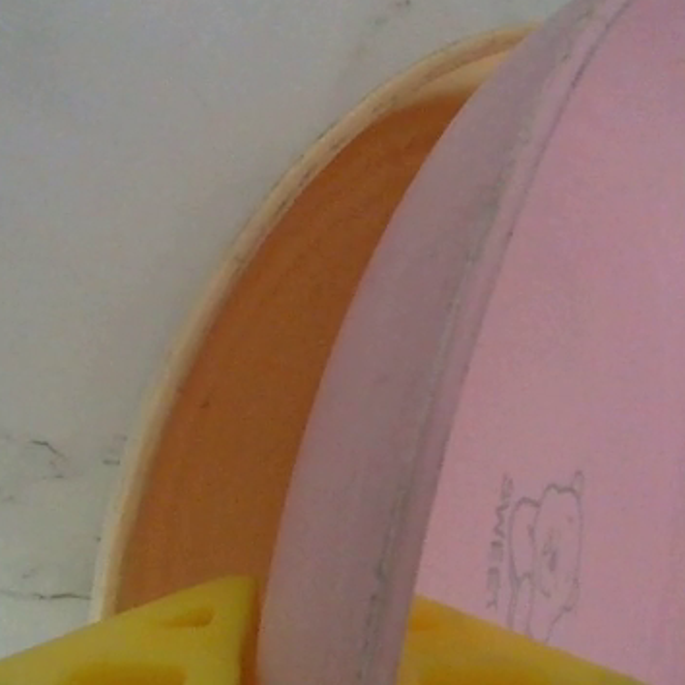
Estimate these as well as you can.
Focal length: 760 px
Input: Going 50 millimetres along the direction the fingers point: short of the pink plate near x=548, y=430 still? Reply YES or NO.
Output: YES
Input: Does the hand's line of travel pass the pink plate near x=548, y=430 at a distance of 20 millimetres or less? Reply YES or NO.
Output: NO
